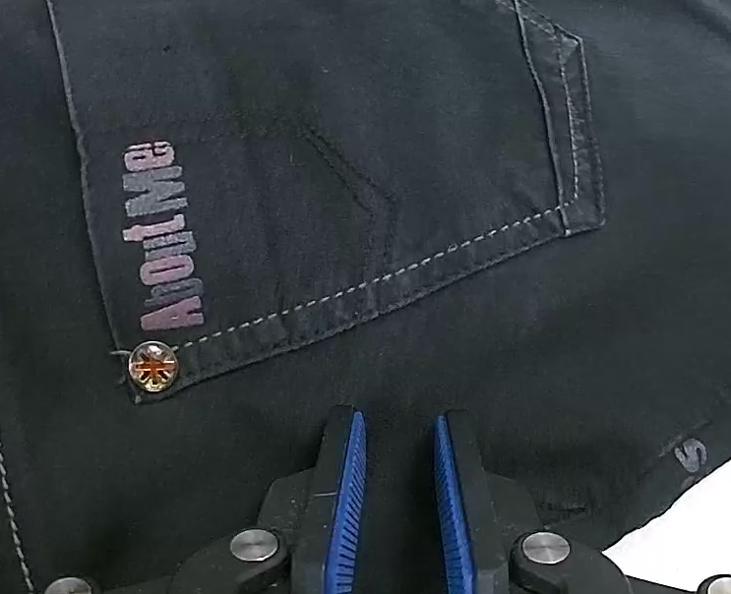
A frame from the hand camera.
**Question:** How far away from the viewer does the point at (527,573) sit, in cm? Format: JSON
**Answer:** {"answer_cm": 7.3}

**Question:** Length of the straight line joining the point at (527,573) and the point at (177,267), in cm? Format: JSON
**Answer:** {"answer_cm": 9.0}

**Question:** Give me the depth of the point at (177,267). I need it in cm. Format: JSON
**Answer:** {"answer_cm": 12.3}

